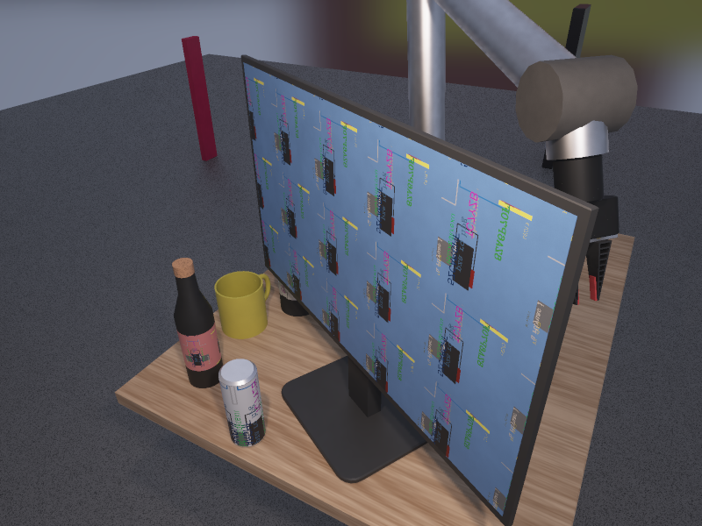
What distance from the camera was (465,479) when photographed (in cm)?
60.2

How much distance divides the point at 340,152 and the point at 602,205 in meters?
0.342

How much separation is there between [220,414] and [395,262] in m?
0.430

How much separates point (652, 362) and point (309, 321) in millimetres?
1448

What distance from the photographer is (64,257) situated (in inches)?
98.88

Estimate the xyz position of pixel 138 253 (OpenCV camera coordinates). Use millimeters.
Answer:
(-1021, -44, 2532)

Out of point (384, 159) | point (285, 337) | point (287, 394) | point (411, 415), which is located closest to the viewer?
point (384, 159)

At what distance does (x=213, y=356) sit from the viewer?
863 mm

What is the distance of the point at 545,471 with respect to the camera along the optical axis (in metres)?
0.745

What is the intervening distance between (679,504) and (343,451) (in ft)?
3.835

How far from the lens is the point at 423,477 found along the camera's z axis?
29.09 inches

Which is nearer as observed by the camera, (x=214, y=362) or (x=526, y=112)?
(x=526, y=112)

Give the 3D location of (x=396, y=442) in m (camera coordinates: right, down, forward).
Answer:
(0.067, 0.264, 0.777)

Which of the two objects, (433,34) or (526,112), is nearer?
(526,112)

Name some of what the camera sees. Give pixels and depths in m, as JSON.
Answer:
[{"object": "bottle", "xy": [196, 328], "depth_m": 0.817}, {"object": "monitor", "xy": [413, 284], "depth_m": 0.571}, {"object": "can", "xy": [242, 401], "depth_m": 0.730}, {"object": "mug", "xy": [243, 309], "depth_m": 0.954}]

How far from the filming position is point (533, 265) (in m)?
0.414

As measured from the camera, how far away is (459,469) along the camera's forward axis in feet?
1.988

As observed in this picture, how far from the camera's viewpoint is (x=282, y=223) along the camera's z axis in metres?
0.852
